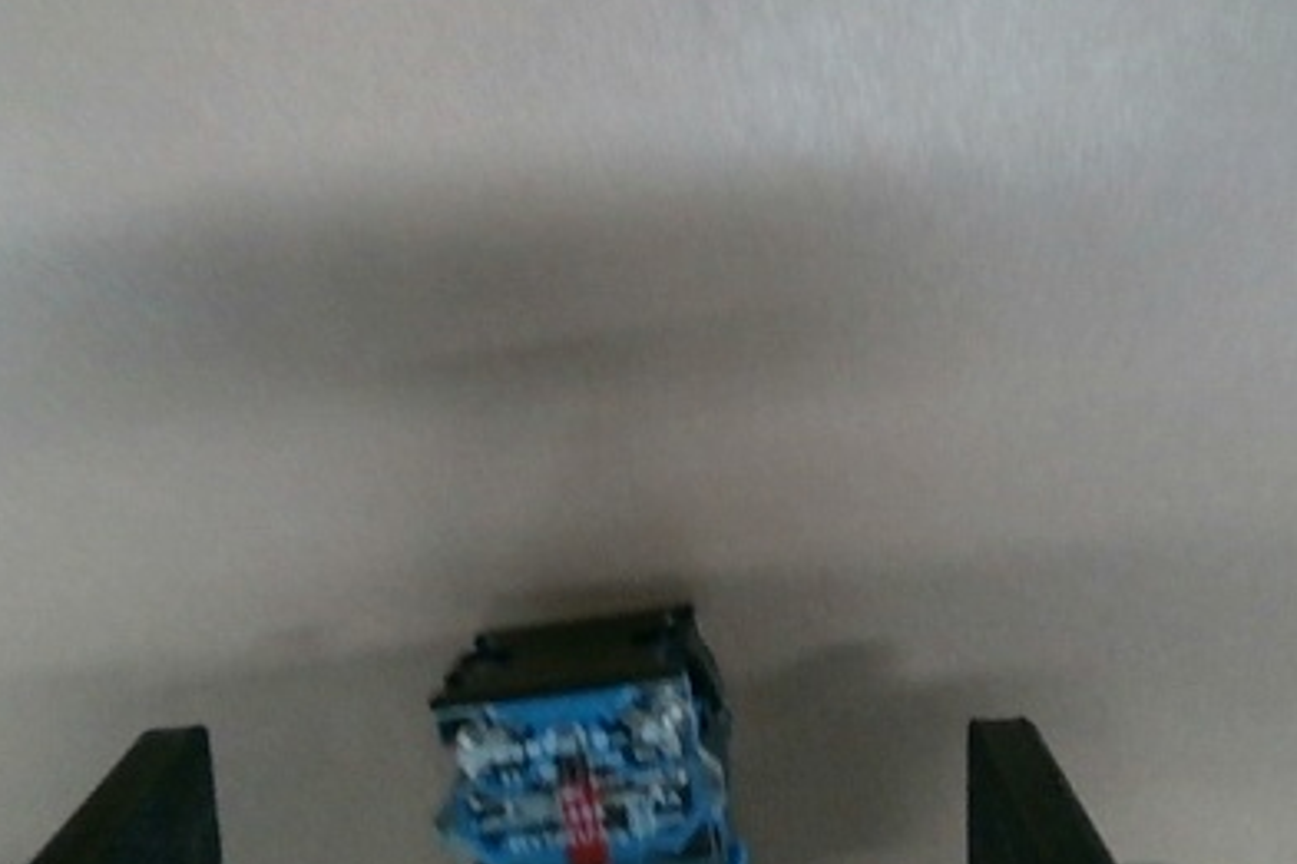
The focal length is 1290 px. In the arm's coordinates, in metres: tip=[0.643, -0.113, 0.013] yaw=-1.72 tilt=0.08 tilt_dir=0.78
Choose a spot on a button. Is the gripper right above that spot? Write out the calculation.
Button: pixel (577, 822)
Spot straight below the gripper: (592, 746)
Gap right in the picture ≈ 0.000 m
Gap up in the picture ≈ -0.005 m
Picture right, in the arm's axes = (cos(yaw), sin(yaw)) = (cos(-1.72), sin(-1.72)) = (-0.149, -0.989)
Picture up, in the arm's axes = (-sin(yaw), cos(yaw)) = (0.989, -0.149)
Move = gap right × picture right + gap up × picture up = 0.000 × (-0.149, -0.989) + (-0.005) × (0.989, -0.149) = (-0.005, 0.001) m
Goal = tip + move = (0.643, -0.113) + (-0.005, 0.001) = (0.638, -0.112) m
Length of the move = √((-0.005)² + 0.001²) = 0.005 m
Lined up (within 0.02 m)? 0.005 < 0.02, so yes
